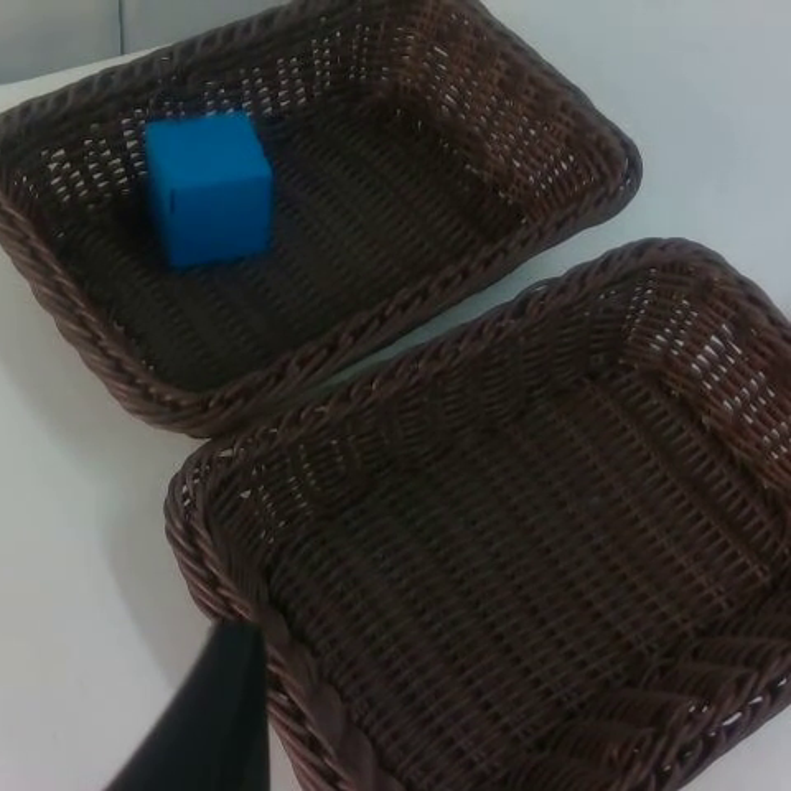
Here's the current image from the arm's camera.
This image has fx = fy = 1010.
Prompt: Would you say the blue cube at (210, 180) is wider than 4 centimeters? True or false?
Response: true

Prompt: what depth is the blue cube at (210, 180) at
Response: 46.1 centimeters

